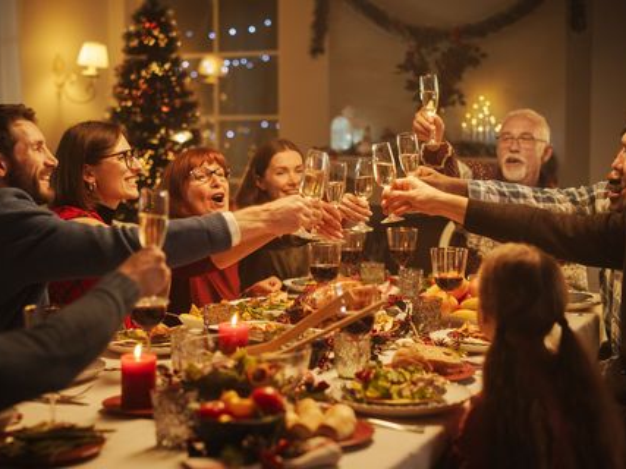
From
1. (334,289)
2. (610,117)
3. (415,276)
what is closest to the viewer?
(334,289)

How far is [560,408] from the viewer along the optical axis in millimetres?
1922

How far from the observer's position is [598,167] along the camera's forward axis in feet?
22.4

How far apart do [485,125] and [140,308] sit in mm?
5378

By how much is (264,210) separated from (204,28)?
18.2 ft

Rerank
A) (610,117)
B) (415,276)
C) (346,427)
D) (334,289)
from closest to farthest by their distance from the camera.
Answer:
(346,427)
(334,289)
(415,276)
(610,117)

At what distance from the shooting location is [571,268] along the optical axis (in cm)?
395

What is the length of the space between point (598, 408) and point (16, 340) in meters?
1.15

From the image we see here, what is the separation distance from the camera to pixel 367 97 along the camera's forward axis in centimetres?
736

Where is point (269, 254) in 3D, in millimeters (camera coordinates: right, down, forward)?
(-194, 87, 4262)

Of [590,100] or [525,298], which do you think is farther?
[590,100]

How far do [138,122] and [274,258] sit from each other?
2.99 meters

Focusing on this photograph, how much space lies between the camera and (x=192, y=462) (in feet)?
5.32

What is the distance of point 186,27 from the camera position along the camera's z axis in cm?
789

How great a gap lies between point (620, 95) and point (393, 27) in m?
1.69

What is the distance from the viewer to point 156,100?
22.7 ft

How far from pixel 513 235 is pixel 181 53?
488cm

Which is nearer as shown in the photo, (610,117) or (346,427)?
(346,427)

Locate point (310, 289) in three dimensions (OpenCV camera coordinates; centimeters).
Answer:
(-1, 18, 315)

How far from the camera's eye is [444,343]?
270 centimetres

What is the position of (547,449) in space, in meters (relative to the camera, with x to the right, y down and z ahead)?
(0.45, 0.42, 1.88)

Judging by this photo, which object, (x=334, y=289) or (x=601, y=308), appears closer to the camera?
(x=334, y=289)

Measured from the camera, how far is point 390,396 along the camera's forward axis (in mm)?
2012
